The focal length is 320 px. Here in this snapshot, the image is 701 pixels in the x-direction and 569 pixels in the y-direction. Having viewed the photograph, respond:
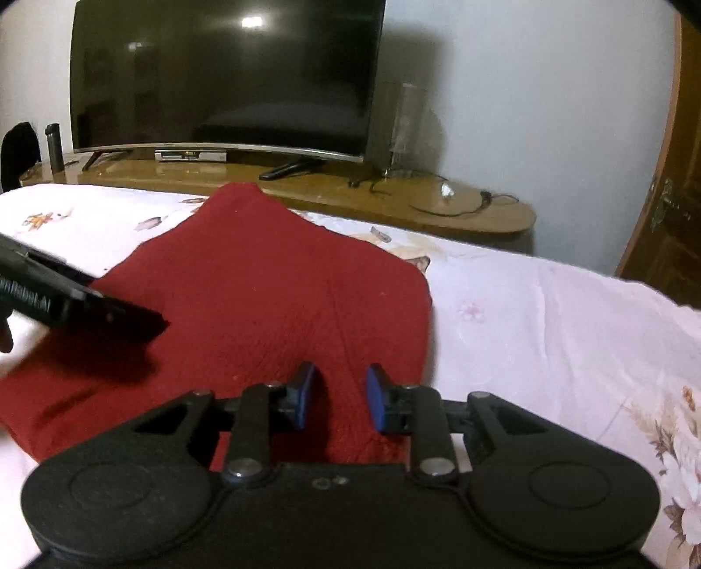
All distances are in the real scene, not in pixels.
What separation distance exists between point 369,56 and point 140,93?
0.706 m

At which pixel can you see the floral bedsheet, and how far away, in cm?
(547,315), 26.6 cm

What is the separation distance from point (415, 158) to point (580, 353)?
81.4 centimetres

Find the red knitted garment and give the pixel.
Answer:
[272,298]

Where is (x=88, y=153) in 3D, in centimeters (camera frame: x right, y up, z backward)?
(-100.6, 59.9, -89.9)

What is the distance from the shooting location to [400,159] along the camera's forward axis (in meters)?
0.860

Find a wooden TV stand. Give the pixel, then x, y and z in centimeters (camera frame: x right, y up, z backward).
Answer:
[437,206], at (23.0, 24.0, -74.8)

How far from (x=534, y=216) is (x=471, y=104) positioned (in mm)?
400

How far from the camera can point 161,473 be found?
5.1 centimetres

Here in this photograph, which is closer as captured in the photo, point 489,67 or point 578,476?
point 578,476

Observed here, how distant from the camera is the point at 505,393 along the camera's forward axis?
191mm

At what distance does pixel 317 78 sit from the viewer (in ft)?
2.151

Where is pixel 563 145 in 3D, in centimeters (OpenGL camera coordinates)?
(72.5, 52.4, -80.5)

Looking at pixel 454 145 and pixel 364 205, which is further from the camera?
pixel 454 145

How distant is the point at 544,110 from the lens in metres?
0.760

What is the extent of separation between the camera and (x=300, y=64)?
638 millimetres

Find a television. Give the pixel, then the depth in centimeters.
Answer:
[224,75], 67.2 centimeters

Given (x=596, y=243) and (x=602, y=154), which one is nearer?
(x=602, y=154)

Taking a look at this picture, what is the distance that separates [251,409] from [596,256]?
4.484ft

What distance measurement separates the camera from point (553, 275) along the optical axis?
33.3cm

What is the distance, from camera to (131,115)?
76.6 centimetres
